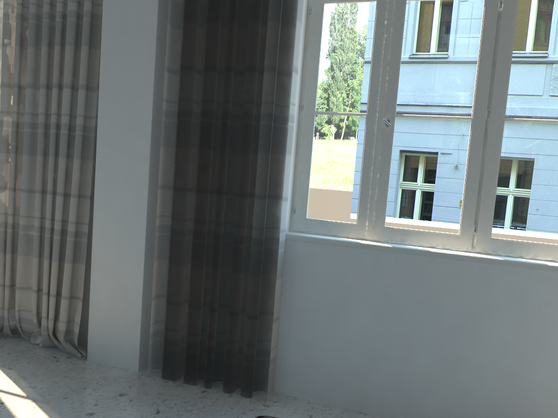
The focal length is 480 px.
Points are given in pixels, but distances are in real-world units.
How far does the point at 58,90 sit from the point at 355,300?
2203 mm

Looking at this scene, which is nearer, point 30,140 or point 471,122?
point 471,122

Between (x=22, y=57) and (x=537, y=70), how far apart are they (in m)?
3.03

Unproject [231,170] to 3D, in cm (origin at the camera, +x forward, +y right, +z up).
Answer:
(274, -27, 25)

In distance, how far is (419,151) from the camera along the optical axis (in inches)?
100

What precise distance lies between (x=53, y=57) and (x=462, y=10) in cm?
244

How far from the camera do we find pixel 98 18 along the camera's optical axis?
9.68 ft

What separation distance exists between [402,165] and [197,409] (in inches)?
65.8

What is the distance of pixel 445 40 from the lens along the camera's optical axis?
2.47m

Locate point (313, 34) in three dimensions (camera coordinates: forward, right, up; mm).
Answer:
(2677, 192, 1002)

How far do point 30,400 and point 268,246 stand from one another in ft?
4.76

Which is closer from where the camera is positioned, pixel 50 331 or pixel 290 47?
pixel 290 47

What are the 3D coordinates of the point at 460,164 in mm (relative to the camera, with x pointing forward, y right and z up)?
(2483, 934, 262)

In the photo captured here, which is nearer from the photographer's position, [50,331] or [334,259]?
[334,259]

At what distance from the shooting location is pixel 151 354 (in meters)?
2.89

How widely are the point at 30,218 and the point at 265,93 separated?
1.79 meters

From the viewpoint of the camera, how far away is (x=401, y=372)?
2534 millimetres

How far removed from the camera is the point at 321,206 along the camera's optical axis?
2.73 meters

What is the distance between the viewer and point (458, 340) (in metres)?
2.44

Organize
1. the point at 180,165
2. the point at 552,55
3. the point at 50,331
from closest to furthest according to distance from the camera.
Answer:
the point at 552,55, the point at 180,165, the point at 50,331

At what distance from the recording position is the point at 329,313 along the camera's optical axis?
104 inches

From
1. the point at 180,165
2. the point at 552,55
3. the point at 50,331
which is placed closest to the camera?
the point at 552,55

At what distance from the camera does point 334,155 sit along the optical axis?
2.69 meters
